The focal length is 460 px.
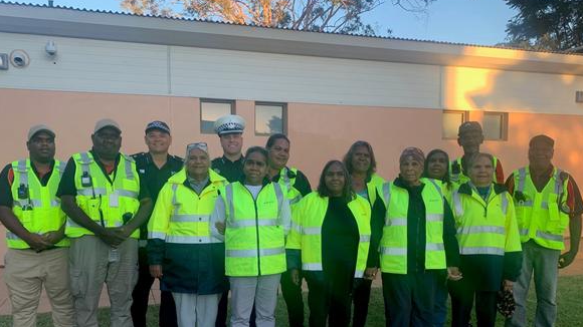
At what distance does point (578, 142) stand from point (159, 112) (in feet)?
31.0

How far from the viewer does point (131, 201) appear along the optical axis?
13.3 feet

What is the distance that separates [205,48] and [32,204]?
196 inches

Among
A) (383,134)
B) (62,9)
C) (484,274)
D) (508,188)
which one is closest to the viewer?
(484,274)

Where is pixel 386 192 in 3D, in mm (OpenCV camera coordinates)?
(815, 246, 3965)

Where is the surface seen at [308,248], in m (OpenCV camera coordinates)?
(0.14, 0.71, 3.85)

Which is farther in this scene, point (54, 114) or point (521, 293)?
point (54, 114)

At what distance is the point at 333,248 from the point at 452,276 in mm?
1033

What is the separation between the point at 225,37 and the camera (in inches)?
313

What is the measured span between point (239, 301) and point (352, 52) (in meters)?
6.26

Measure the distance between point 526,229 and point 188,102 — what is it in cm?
575

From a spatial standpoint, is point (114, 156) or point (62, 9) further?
point (62, 9)

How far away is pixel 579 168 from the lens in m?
10.8

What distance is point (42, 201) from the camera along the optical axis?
3927 mm

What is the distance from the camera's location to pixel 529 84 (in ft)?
34.2

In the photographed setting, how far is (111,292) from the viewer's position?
4.06 metres

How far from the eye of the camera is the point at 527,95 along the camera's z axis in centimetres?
1043

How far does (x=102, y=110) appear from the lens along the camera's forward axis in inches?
304

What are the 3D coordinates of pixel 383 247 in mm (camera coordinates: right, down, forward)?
(779, 711, 3909)

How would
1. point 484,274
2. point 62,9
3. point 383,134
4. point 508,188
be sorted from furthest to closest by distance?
point 383,134, point 62,9, point 508,188, point 484,274

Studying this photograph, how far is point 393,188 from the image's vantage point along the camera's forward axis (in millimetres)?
3943

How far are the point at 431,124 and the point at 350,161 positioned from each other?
240 inches

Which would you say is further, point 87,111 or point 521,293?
point 87,111
